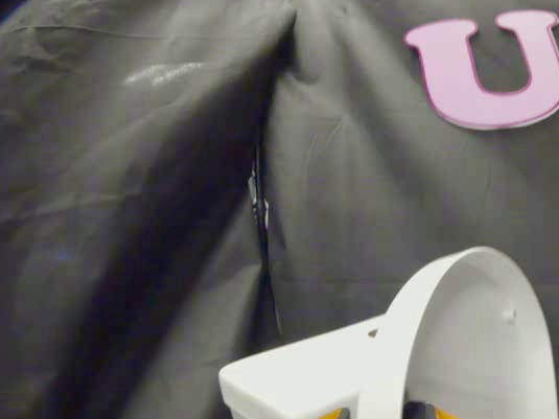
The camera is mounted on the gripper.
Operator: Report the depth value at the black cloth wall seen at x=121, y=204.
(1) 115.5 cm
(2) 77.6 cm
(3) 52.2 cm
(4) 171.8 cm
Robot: 3
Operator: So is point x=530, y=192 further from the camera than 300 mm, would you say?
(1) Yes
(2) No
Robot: 1
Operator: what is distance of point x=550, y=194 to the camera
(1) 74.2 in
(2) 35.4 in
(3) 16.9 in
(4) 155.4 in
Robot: 3
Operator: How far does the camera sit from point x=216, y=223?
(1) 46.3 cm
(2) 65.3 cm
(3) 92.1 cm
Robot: 2
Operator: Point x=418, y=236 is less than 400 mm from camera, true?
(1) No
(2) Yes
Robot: 1
